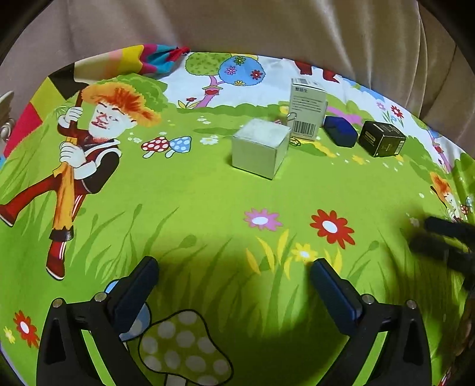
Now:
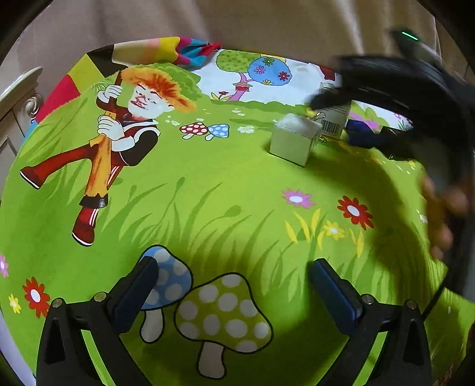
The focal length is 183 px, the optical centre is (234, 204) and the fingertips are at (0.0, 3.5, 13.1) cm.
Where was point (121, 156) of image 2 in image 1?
[83, 184]
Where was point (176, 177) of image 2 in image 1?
[134, 203]
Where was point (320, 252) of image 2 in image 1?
[288, 282]
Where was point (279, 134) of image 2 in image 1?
[239, 146]
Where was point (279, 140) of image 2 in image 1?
[240, 152]
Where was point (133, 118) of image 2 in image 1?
[94, 140]
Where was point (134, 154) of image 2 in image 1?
[96, 180]
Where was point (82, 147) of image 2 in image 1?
[47, 179]
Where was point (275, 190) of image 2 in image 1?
[236, 212]
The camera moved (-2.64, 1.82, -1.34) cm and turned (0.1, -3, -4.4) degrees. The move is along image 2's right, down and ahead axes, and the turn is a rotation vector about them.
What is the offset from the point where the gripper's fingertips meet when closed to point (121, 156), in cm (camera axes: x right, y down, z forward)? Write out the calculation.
Match in image 1: (83, 184)
Lens distortion: too large to triangulate
Estimated depth ≈ 16.3 cm
Right of the camera ≈ -12.0 cm
Down from the camera ≈ -5.1 cm
From the fingertips = (right, down, depth) - fingertips = (-12.0, -5.1, 16.3) - (0.0, 3.5, 13.1) = (-12.0, -8.6, 3.2) cm
Would the fingertips close on that exact spot? no
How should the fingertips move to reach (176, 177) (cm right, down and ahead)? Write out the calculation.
Match in image 1: (134, 203)
Lens distortion: too large to triangulate
Estimated depth ≈ 16.0 cm
Right of the camera ≈ -5.2 cm
Down from the camera ≈ -2.5 cm
From the fingertips = (right, down, depth) - fingertips = (-5.2, -2.5, 16.0) - (0.0, 3.5, 13.1) = (-5.2, -6.0, 2.9) cm
Would the fingertips close on that exact spot? no
